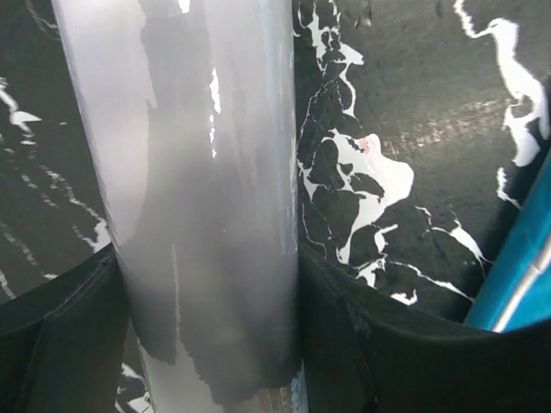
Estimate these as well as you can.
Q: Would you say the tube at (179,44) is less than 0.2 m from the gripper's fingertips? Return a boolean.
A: true
